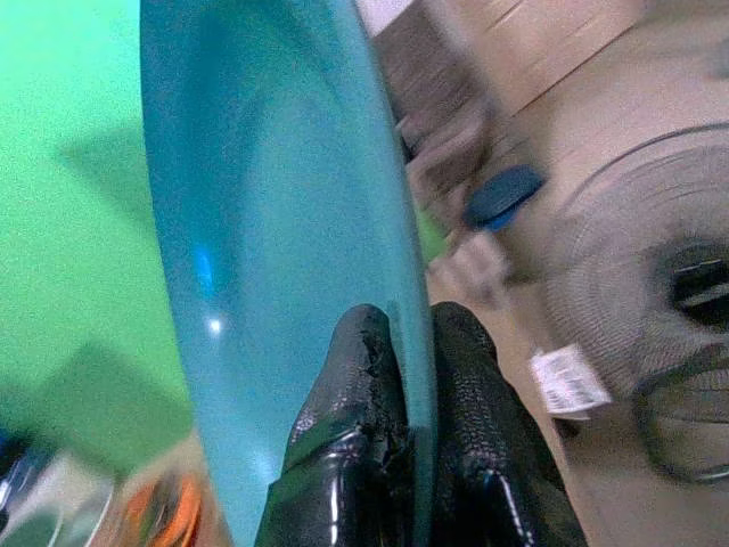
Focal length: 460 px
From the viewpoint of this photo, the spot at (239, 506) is 0.180m away.
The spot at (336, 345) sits 0.078m from the camera.
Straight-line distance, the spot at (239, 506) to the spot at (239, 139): 0.138m.
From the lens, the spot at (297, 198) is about 0.136m away.
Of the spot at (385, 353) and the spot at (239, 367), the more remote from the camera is the spot at (239, 367).
